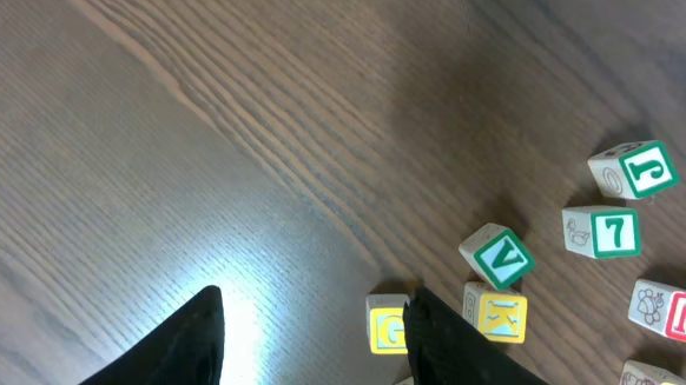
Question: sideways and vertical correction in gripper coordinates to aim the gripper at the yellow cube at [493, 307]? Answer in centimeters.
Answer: Right: 11.8 cm; down: 11.3 cm.

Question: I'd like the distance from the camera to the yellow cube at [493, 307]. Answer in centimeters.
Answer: About 24.5 cm.

